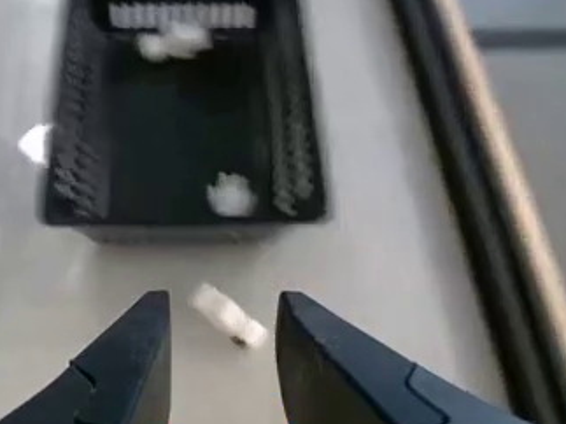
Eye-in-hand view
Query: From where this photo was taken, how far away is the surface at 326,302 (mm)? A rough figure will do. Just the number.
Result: 266
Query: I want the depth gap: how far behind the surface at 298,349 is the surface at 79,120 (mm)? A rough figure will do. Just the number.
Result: 157
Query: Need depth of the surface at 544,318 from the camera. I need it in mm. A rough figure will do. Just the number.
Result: 265
